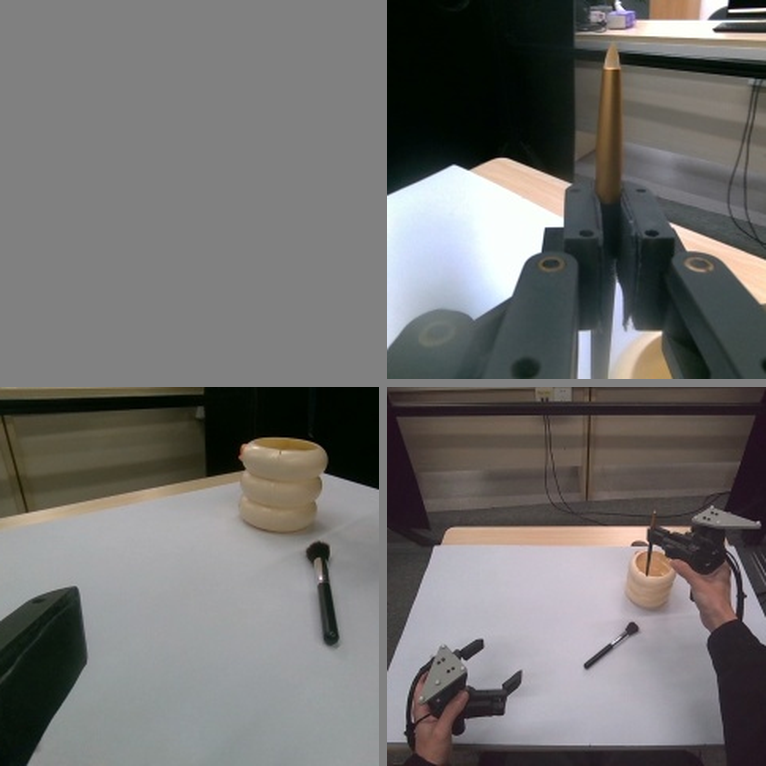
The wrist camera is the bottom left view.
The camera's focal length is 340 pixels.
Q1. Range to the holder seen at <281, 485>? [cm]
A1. I'd estimate 39.6 cm.

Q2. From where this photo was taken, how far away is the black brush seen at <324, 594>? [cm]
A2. Depth: 30.0 cm.

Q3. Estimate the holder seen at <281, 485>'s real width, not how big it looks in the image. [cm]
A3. The holder seen at <281, 485>: about 9.7 cm.

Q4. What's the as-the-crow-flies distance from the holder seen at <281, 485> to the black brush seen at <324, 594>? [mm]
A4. roughly 156 mm

